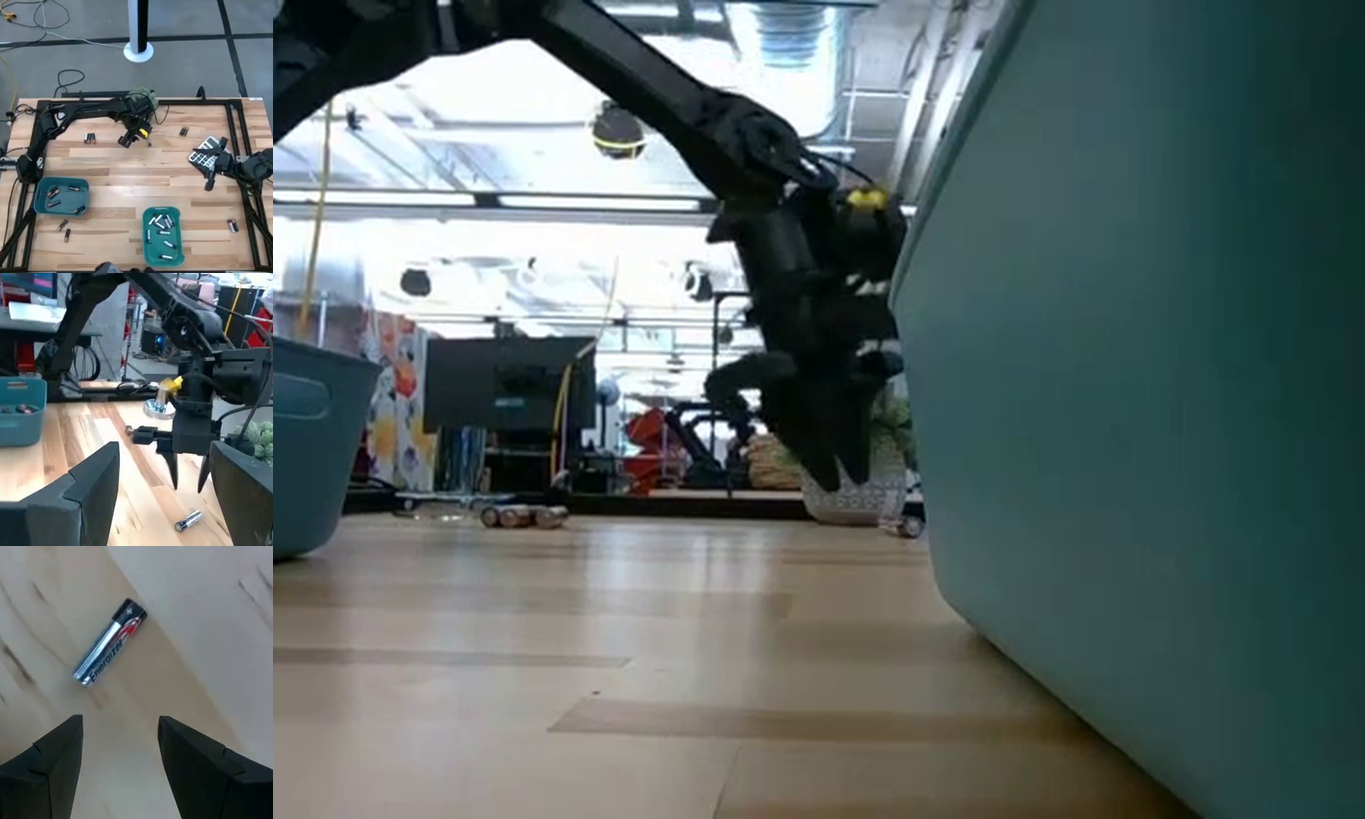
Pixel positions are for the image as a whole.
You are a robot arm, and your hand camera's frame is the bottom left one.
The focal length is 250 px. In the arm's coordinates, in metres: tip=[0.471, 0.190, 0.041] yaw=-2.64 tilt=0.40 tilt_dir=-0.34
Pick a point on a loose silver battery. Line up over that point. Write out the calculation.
Loose silver battery: at (110, 642)
Where the gripper would land: (134, 715)
Error right in the image ~ -0.011 m
Error up in the image ~ 0.040 m
Image right, in the arm's axes = (cos(yaw), sin(yaw)) = (cos(-2.64), sin(-2.64)) = (-0.877, -0.481)
Image up, in the arm's axes = (-sin(yaw), cos(yaw)) = (0.481, -0.877)
Move = error right * image right + error up * image up = -0.011 * (-0.877, -0.481) + 0.040 * (0.481, -0.877) = (0.029, -0.030) m
New position = tip + move = (0.471, 0.190) + (0.029, -0.030) = (0.500, 0.160) m
Length of the move = sqrt(0.029**2 + (-0.030)**2) = 0.042 m
Lined up to begin with (within 0.02 m)? 0.042 >= 0.02, so no
